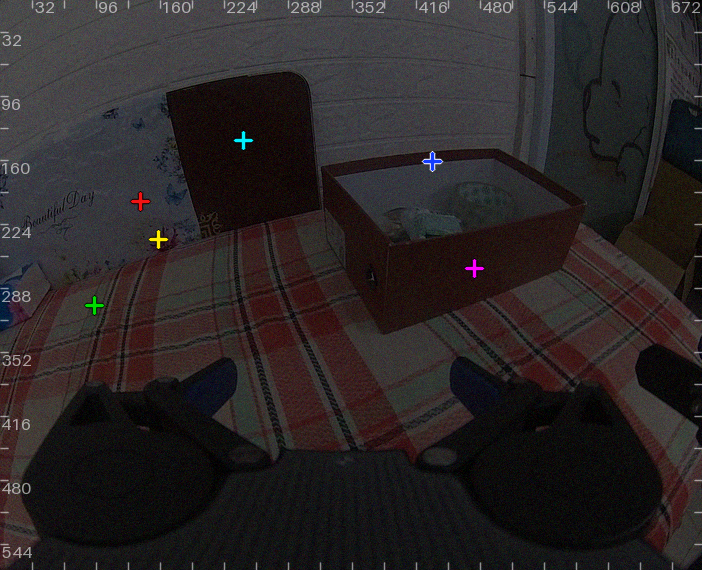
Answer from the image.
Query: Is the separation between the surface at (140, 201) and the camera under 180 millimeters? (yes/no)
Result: No.
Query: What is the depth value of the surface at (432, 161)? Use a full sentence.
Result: The estimated depth of the surface at (432, 161) from the camera is 409 millimeters.
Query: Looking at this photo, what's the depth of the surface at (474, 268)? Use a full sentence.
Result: The range from the camera to the surface at (474, 268) is 290 millimeters.
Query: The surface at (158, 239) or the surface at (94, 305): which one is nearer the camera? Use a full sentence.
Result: Measured from the camera, the closer of the surface at (158, 239) and the surface at (94, 305) is the surface at (94, 305).
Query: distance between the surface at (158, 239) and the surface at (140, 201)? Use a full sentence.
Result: The segment joining the surface at (158, 239) and the surface at (140, 201) has a length of 70 millimeters.
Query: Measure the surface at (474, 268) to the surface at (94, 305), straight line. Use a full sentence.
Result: The distance of the surface at (474, 268) from the surface at (94, 305) is about 474 millimeters.
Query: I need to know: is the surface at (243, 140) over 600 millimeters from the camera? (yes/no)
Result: No.
